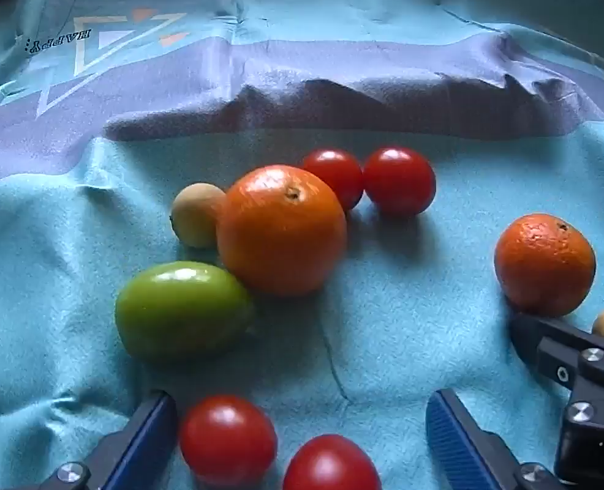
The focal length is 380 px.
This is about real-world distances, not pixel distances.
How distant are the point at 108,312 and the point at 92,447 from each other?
4.5 centimetres

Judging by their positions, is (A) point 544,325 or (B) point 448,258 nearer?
(A) point 544,325

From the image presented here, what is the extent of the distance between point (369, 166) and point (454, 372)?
0.283 ft

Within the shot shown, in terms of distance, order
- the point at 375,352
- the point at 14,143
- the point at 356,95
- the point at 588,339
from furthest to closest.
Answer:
the point at 14,143
the point at 356,95
the point at 375,352
the point at 588,339

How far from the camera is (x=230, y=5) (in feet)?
1.10

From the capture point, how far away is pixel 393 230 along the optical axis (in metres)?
0.16

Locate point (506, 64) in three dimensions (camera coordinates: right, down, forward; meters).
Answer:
(0.151, -0.143, 0.231)

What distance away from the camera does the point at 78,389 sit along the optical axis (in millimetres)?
86

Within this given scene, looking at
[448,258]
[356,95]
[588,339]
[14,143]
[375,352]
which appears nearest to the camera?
[588,339]

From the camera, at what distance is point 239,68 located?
0.21 meters

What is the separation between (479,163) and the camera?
184 millimetres

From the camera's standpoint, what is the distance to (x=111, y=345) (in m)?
0.10

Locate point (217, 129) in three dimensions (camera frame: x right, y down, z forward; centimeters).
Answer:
(-3.9, -5.4, 16.7)

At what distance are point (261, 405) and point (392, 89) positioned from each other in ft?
0.53

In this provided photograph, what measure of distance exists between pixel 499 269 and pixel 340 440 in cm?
8.6

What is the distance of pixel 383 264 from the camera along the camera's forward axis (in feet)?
0.48

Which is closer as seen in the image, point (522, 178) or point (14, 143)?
point (522, 178)

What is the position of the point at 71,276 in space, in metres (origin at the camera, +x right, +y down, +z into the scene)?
(-0.076, 0.008, 0.107)

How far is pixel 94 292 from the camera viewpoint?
0.359 feet

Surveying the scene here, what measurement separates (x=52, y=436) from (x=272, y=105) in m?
0.16

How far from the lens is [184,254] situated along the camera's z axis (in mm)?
144

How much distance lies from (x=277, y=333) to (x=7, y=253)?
0.422ft
